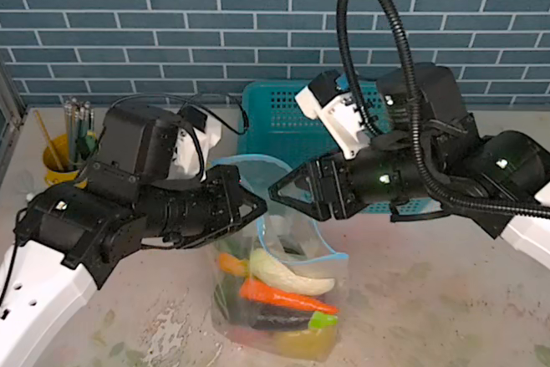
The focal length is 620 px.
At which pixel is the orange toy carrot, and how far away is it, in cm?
(265, 293), 87.2 cm
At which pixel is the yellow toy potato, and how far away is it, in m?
(316, 344), 0.885 m
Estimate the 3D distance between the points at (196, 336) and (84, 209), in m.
0.489
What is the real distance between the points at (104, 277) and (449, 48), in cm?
84.4
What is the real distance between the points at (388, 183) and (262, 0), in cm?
59.3
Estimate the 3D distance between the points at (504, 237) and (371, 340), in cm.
46.4
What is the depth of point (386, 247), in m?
1.025
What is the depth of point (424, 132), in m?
0.535
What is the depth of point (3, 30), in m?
1.124
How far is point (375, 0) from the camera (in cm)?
50.3
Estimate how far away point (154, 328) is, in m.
0.938
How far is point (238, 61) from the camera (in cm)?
119.4
